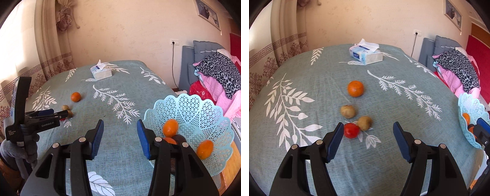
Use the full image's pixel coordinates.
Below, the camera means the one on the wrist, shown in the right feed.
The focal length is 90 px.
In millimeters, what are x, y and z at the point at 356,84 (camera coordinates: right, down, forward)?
(-28, -33, 207)

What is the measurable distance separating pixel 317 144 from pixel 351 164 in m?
0.082

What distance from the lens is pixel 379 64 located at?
0.344 metres

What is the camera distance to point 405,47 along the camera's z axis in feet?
3.843

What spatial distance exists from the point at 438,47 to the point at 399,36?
71.6cm

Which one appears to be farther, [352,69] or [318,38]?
[318,38]

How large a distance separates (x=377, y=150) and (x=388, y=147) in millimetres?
20

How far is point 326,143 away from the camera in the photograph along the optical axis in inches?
2.86

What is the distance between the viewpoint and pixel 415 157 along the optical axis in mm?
56

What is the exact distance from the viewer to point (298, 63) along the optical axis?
1.101 feet

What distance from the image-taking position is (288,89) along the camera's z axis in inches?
8.59

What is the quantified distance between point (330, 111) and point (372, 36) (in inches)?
44.78

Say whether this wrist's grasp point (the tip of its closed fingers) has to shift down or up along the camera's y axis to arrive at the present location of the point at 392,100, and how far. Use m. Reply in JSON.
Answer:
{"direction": "up", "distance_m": 0.032}

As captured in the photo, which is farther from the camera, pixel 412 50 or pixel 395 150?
pixel 412 50

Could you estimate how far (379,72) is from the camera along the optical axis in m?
0.301

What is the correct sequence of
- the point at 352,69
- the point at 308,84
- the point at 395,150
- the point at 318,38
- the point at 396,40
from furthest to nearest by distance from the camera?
the point at 396,40 > the point at 318,38 > the point at 352,69 > the point at 308,84 > the point at 395,150

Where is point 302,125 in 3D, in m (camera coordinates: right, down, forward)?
(-0.140, 0.054, 0.154)

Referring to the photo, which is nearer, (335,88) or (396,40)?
(335,88)

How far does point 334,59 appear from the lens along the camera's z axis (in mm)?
361

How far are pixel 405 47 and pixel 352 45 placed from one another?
3.633ft

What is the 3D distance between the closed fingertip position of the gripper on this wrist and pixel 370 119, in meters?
0.036

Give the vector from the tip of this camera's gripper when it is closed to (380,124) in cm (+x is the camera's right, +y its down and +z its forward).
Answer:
(2.3, 1.4, 4.5)

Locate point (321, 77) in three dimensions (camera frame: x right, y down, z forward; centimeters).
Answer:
(-15.1, -7.3, 26.7)

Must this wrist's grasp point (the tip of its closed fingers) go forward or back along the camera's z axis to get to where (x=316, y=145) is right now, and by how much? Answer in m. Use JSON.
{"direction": "back", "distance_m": 0.064}

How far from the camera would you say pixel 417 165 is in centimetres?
4.6

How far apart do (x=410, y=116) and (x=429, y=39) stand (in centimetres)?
173.4

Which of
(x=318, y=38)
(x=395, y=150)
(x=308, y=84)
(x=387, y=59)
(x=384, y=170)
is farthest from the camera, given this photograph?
(x=318, y=38)
